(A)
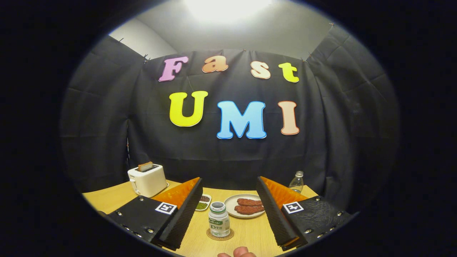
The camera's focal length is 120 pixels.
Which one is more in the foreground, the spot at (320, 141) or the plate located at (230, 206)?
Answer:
the plate located at (230, 206)
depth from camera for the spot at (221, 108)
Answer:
~86.6 cm
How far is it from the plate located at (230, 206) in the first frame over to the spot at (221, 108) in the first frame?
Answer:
~74.0 cm
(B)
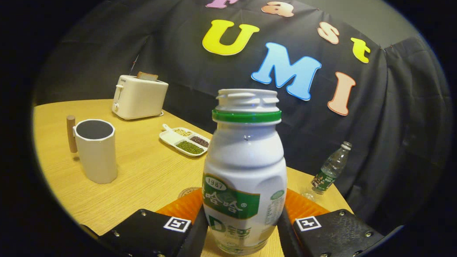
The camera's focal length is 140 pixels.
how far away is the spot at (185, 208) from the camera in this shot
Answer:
~9.3 cm
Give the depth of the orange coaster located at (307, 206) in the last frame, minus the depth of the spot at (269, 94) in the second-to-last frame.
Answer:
-77.8 cm
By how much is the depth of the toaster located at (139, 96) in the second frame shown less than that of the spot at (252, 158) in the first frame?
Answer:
32.8 cm
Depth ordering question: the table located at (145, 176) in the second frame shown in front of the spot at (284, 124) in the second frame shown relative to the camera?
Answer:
yes
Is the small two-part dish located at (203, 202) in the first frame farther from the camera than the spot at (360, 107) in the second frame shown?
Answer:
no
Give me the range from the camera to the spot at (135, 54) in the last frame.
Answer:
~89.9 cm
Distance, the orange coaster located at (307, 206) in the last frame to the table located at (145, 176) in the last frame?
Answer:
~31.6 cm
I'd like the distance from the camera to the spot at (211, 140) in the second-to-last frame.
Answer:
~85.4 cm
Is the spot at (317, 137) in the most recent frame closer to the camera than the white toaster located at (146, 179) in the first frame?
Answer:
no
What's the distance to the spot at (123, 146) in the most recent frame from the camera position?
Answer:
~33.6 cm
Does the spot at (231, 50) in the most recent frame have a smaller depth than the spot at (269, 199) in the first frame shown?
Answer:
no
